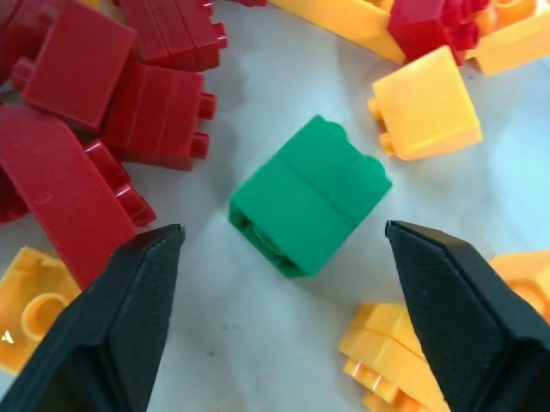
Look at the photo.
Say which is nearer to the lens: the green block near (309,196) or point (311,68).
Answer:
In the comparison between the green block near (309,196) and point (311,68), the closer to the camera is the green block near (309,196).
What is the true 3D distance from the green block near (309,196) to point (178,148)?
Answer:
The real-world distance between the green block near (309,196) and point (178,148) is approximately 1.7 in.
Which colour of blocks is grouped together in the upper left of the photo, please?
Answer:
Red blocks
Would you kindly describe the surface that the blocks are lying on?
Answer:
A pale, greyish-white surface
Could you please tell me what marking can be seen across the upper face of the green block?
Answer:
A thin seam line
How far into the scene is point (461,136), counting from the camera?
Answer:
Point (461,136) lies at roughly 4.5 in from the camera.
